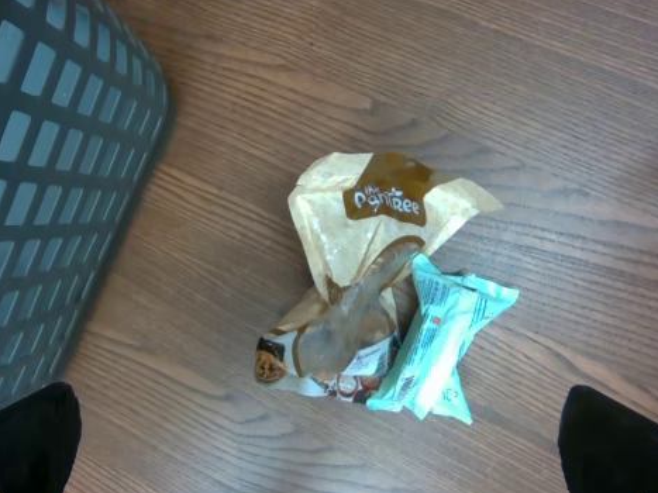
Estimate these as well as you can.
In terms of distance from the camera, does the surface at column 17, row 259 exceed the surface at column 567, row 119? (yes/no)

No.

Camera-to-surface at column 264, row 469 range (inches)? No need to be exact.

16 inches.

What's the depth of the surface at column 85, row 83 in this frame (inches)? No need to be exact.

10 inches.

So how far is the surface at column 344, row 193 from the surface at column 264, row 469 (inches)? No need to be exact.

10 inches.

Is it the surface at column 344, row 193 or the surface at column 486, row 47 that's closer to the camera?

The surface at column 344, row 193.

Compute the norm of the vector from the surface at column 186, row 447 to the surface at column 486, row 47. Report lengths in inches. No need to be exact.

17 inches.

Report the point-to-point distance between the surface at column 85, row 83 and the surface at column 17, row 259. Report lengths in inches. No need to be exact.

4 inches.

